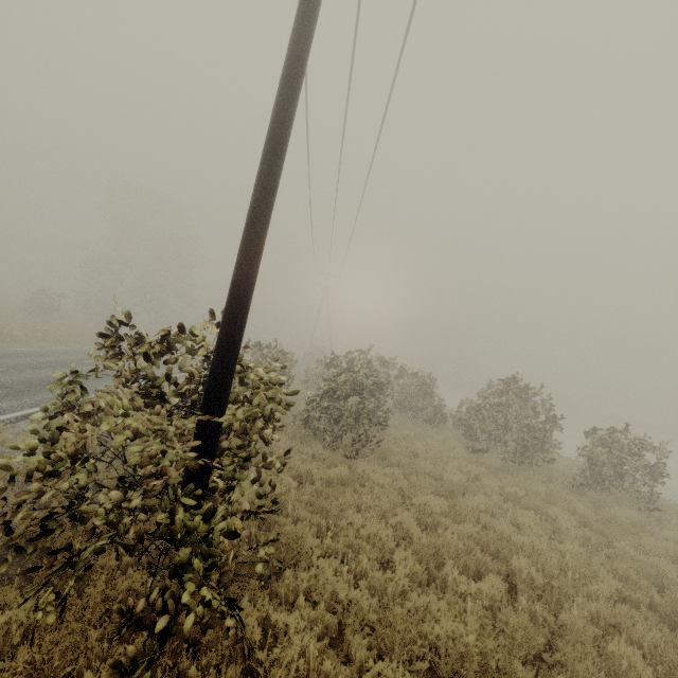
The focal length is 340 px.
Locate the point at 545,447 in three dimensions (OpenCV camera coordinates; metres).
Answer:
(8.16, 4.30, 13.42)

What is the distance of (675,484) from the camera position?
18.7 meters

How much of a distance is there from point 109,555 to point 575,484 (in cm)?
1372

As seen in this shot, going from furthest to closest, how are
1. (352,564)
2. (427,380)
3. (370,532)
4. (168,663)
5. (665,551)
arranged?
(427,380)
(665,551)
(370,532)
(352,564)
(168,663)

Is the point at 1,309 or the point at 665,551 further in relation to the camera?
the point at 1,309

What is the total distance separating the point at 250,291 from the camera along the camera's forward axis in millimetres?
3689

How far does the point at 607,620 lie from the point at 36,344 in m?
26.3

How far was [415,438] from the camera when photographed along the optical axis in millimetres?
15398

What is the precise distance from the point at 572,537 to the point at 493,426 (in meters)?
6.16

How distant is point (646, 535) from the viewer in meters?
9.06

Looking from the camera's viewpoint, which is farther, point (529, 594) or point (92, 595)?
point (529, 594)

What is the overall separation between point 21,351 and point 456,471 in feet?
65.2

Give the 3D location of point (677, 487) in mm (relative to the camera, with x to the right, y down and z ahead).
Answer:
(17878, 7862, 17906)

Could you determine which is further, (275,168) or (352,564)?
(352,564)

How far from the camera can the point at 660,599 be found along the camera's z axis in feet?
20.7

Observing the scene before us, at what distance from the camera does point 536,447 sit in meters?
14.2

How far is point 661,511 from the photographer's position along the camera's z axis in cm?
1052

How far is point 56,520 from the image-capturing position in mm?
4215

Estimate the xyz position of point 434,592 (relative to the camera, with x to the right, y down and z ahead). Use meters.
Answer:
(1.55, 4.11, 5.49)

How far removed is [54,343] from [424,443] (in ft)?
73.0

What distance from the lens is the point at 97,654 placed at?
3.39m

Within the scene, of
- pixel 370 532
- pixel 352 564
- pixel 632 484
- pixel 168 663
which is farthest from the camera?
pixel 632 484

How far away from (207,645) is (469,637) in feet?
9.71
